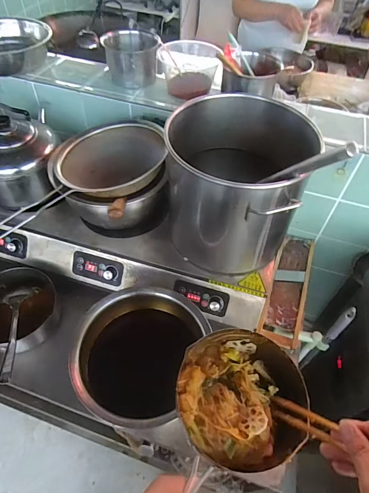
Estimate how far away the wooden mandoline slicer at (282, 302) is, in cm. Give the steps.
Edge pixels: (290, 237), (275, 342)
Physical size ≈ 29.8 cm
Apparent size = √((290 - 275)² + (342 - 237)²) = 106 px
Focal length ≈ 330 px
Depth = focal length × physical size / apparent size = 330 × 29.8 / 106 = 92.8 cm
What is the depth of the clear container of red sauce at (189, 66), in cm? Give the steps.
Edge pixels: (157, 63), (219, 63)
Physical size ≈ 17.1 cm
Apparent size = 219 - 157 = 62 px
Depth = focal length × physical size / apparent size = 330 × 17.1 / 62 = 91.0 cm
